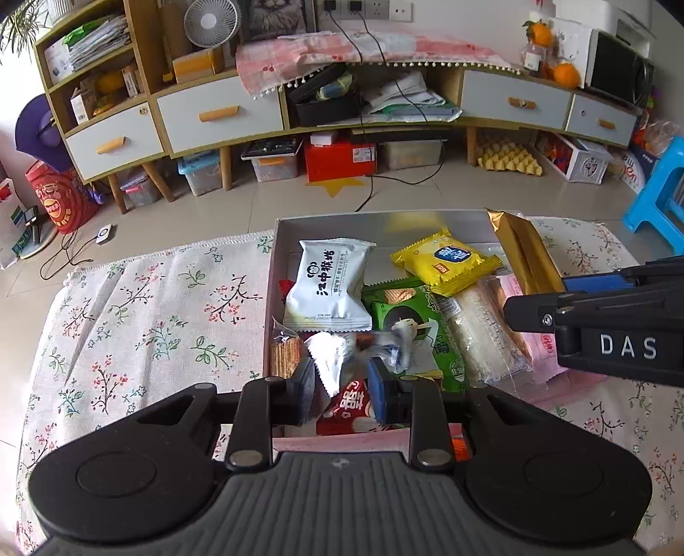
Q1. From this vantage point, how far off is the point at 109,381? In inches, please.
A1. 8.9

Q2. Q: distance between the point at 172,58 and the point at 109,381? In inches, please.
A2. 37.3

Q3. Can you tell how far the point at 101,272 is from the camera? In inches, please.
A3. 12.4

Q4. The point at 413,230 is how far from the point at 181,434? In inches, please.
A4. 10.9

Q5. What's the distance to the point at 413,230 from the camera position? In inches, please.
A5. 11.9

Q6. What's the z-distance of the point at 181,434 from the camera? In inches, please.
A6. 2.5

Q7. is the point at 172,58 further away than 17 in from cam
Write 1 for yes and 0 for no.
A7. 1

